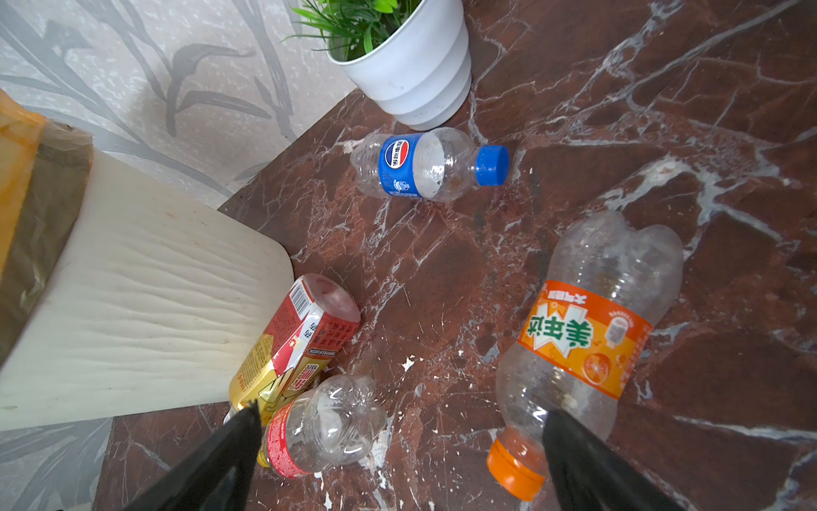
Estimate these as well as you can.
If the red-labelled bottle at pixel 322,424 and the orange-labelled bottle at pixel 584,336 exchange spots in this image, where does the orange-labelled bottle at pixel 584,336 sit relative to the red-labelled bottle at pixel 322,424, left or right?
left
If someone denied that the orange-labelled bottle at pixel 584,336 is farther from the camera than the red-labelled bottle at pixel 322,424, would they be wrong or right?
right
If a divider is placed between the red-labelled bottle at pixel 322,424 and the orange-labelled bottle at pixel 584,336, on which side of it in the image does the red-labelled bottle at pixel 322,424 end up, left or right?
left
Rebuilding this photo as paper cutout layers, should the orange-labelled bottle at pixel 584,336 be placed behind the red-labelled bottle at pixel 322,424?
no
